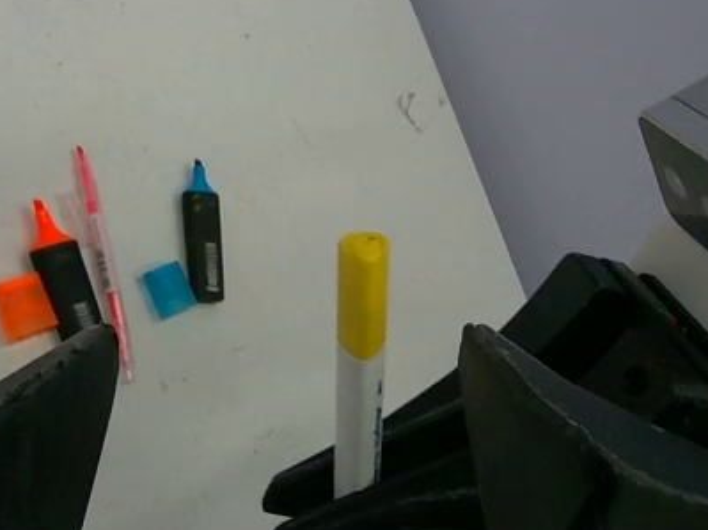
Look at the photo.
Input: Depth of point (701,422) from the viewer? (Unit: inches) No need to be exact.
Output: That's 7 in.
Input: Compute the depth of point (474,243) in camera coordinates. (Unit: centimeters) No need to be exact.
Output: About 72 cm.
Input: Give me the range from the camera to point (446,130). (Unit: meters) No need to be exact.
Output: 0.75 m from the camera.
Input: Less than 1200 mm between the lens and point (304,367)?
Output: yes
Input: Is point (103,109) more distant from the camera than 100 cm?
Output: no
